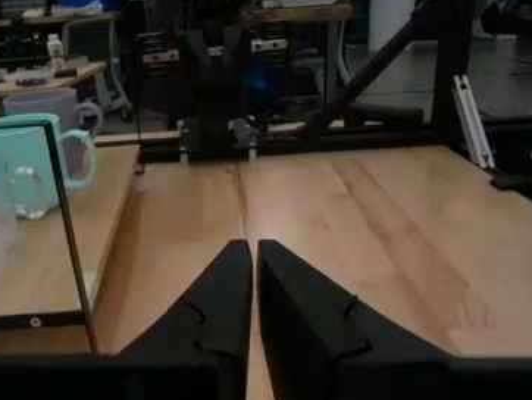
Is the handle at column 88, row 140 less than 61 cm from where the fingers end?

Yes

Relative to the gripper, is the cyan mug at column 11, row 149 on the left?

Yes

If we only count the gripper's forward direction, how far is the cyan mug at column 11, row 149 from the fingertips? [cm] No need to be exact.

33 cm

